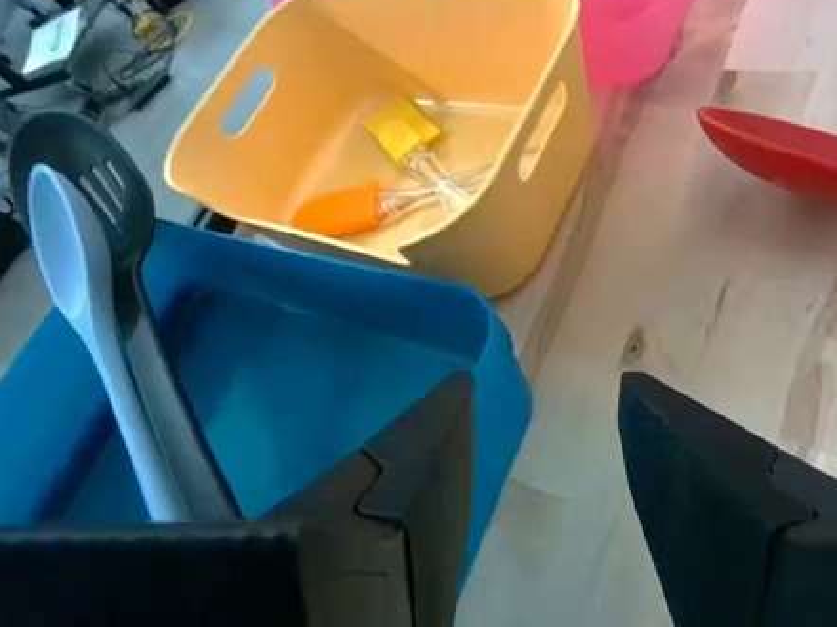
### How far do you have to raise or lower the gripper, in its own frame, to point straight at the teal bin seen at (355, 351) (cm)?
8.0 centimetres down.

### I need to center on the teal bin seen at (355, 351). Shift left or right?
Left.

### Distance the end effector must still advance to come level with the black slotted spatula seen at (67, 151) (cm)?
23.8 centimetres.

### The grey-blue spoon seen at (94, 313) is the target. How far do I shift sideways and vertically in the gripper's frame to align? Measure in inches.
7.7 inches left; 2.0 inches down.

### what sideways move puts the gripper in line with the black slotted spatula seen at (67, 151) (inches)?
9.4 inches left.

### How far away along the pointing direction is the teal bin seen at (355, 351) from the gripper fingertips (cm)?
18.5 centimetres.

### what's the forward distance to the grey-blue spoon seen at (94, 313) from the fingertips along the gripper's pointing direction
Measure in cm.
16.6 centimetres.

